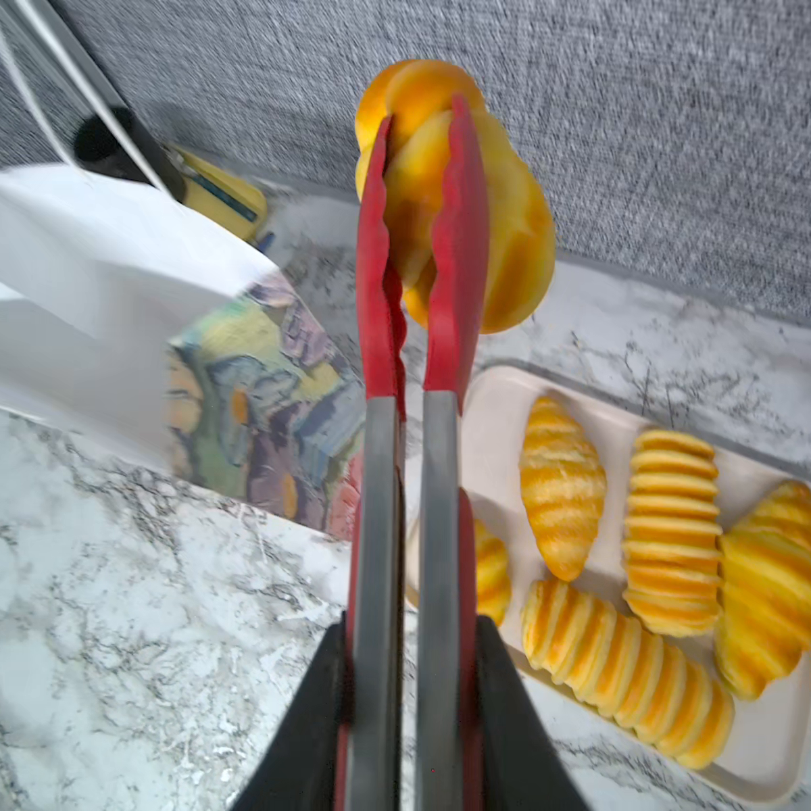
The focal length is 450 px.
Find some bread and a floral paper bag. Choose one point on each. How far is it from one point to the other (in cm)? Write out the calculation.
Bread: at (561, 471), depth ≈ 35.9 cm
Floral paper bag: at (264, 395), depth ≈ 24.4 cm
Gap across the image ≈ 20.8 cm
Depth gap = 35.9 - 24.4 = 11.5 cm
Distance = √(gap across the image² + depth gap²) = √(20.8² + 11.5²) = 23.8 cm
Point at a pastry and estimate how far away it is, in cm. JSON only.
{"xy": [782, 578], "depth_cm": 31.2}
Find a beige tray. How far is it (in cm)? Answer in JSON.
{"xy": [755, 772], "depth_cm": 31.9}
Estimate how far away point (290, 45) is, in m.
0.448
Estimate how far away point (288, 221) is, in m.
0.559
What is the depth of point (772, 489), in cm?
37.1
